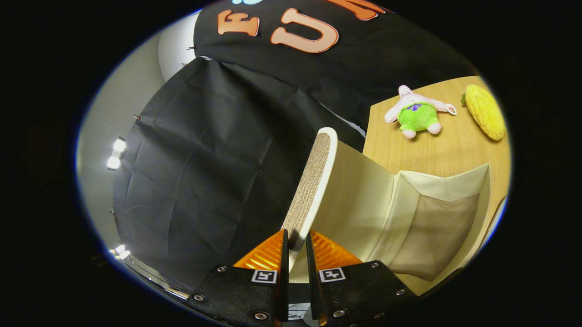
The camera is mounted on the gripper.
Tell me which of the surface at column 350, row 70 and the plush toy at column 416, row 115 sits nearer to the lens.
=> The plush toy at column 416, row 115
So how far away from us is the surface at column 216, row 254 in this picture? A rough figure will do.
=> 63 cm
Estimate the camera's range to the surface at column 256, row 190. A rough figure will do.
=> 78 cm
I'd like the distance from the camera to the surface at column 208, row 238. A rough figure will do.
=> 64 cm
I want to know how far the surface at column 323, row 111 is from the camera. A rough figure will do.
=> 99 cm
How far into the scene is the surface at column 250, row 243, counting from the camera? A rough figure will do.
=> 72 cm
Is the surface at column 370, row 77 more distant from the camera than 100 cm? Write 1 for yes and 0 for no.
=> 0
